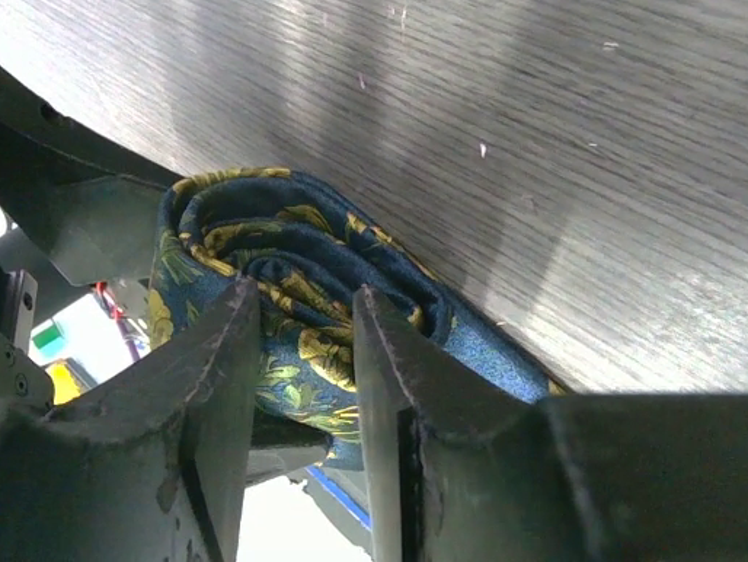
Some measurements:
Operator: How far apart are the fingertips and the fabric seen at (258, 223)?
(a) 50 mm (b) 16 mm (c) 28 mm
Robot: c
